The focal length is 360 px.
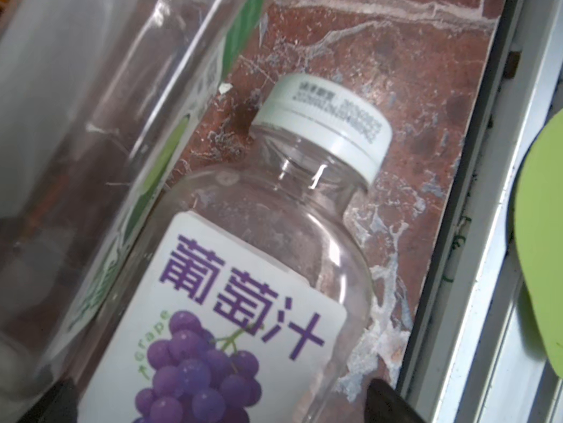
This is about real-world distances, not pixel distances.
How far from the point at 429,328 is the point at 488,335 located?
0.87 inches

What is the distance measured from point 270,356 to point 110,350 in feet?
0.137

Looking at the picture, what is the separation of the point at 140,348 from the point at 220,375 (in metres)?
0.022

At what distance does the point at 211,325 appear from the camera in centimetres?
9.3

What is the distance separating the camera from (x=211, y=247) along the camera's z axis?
0.302 ft

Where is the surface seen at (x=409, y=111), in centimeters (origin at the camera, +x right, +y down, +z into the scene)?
(4.8, -3.6, 14.9)

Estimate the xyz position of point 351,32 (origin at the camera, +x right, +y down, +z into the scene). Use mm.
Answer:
(25, -64, 141)

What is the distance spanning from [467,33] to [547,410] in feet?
0.474

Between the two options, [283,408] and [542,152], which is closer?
[283,408]

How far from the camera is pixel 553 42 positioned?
156mm

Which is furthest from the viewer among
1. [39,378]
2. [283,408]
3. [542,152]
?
[542,152]

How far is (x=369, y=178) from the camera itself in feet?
0.347

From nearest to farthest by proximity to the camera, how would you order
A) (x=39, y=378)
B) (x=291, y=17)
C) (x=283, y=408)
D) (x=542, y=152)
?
(x=39, y=378)
(x=283, y=408)
(x=291, y=17)
(x=542, y=152)

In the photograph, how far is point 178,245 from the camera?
0.090 meters

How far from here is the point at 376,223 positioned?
149 mm

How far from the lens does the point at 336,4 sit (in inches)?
5.48

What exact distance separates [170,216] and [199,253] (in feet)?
0.040

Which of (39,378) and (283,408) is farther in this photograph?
(283,408)

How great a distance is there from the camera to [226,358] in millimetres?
94

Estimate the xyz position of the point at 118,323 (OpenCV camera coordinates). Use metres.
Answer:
(-0.043, 0.027, 0.090)

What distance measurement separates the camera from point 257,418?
9.8cm

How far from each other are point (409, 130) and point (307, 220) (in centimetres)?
7.2

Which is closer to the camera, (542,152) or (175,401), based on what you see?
(175,401)
